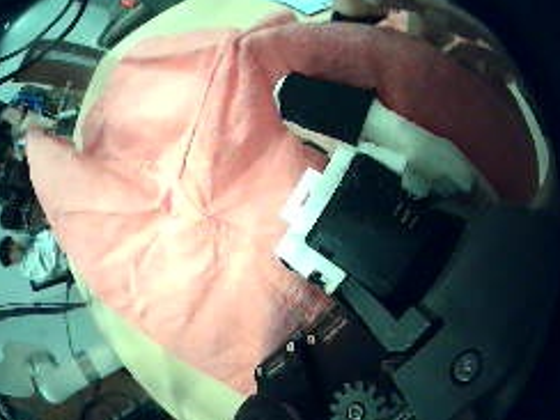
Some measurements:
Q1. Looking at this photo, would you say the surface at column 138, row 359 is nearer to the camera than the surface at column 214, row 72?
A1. No.

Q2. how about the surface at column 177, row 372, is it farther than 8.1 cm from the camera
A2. Yes.

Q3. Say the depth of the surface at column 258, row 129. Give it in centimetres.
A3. 9.7 cm.

